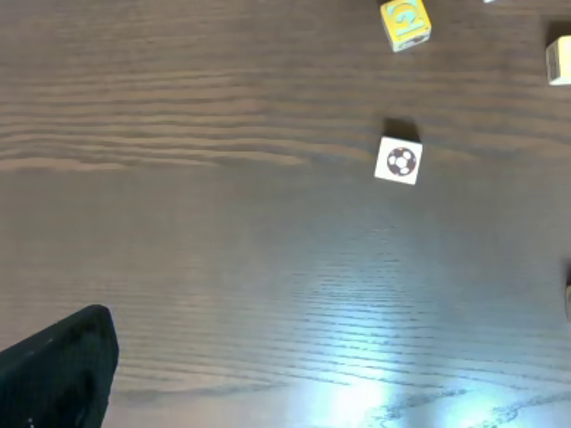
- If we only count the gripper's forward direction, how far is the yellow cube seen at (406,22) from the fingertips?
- 11 inches
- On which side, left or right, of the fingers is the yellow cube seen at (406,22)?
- right
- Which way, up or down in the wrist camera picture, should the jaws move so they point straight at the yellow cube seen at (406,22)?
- up
